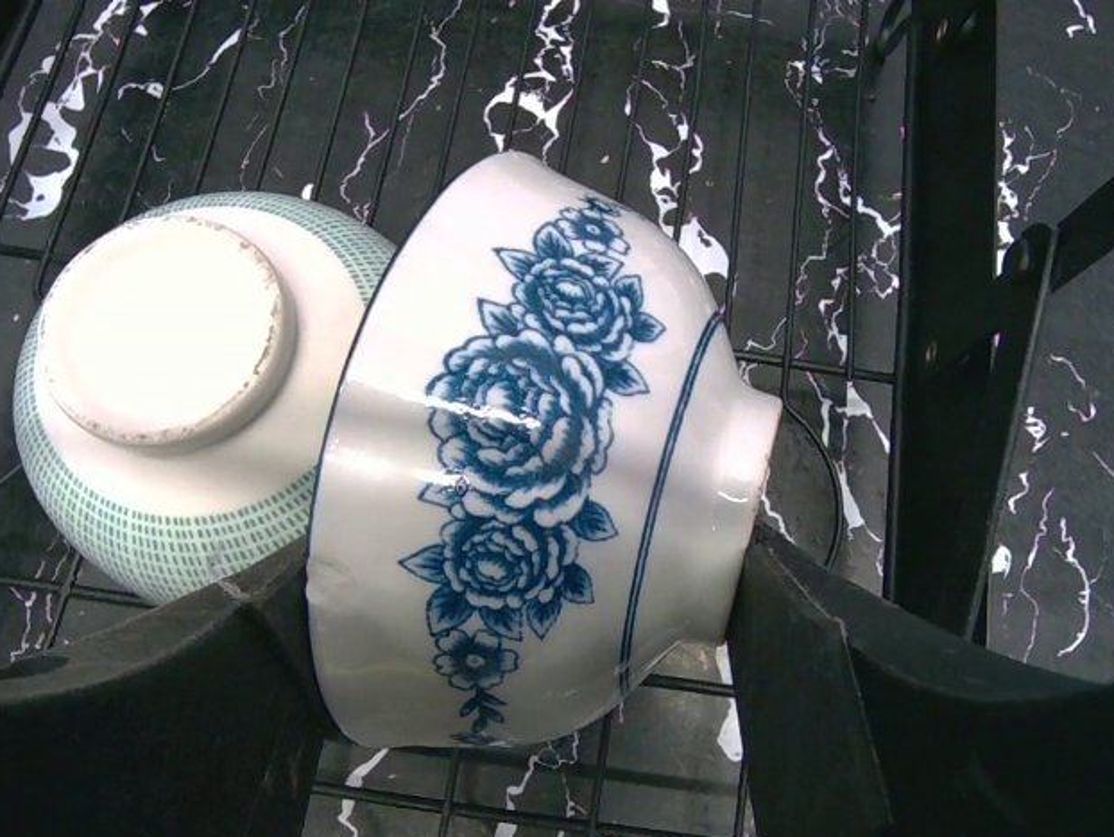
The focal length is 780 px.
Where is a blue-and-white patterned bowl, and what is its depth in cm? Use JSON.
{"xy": [547, 440], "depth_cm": 10.5}
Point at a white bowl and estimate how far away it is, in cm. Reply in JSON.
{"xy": [194, 323], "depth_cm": 15.1}
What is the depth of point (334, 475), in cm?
10.4
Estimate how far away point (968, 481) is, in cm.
15.8
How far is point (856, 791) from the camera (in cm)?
6.9
